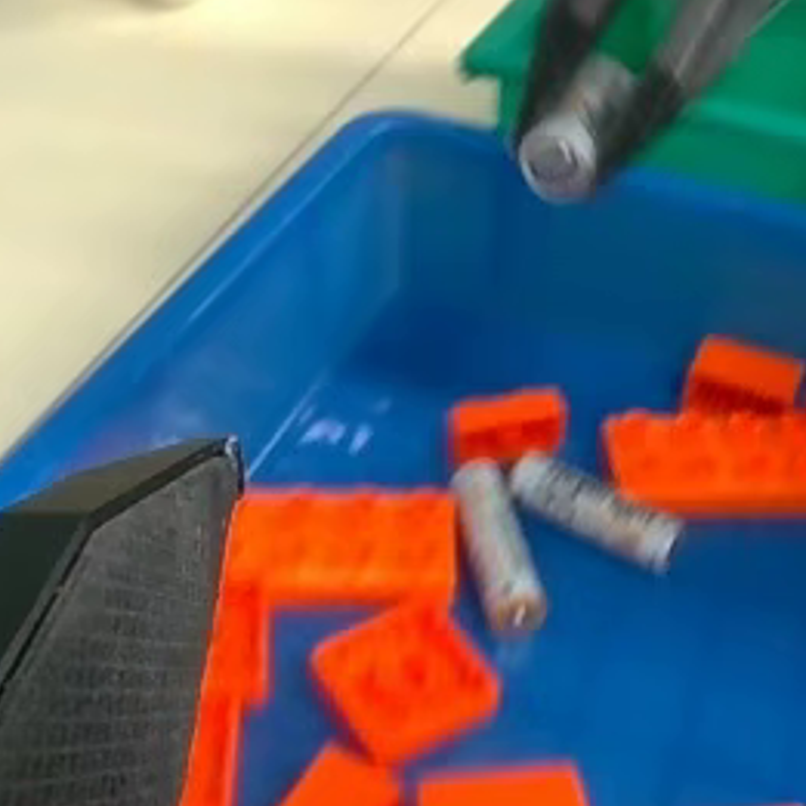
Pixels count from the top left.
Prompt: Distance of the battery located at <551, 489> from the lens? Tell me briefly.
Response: The battery located at <551, 489> appears at a camera distance of 0.306 meters.

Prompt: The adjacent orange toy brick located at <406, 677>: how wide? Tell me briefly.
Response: In reality, the adjacent orange toy brick located at <406, 677> is 0.032 meters wide.

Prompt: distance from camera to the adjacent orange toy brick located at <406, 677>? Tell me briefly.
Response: The adjacent orange toy brick located at <406, 677> is at a depth of 0.259 meters.

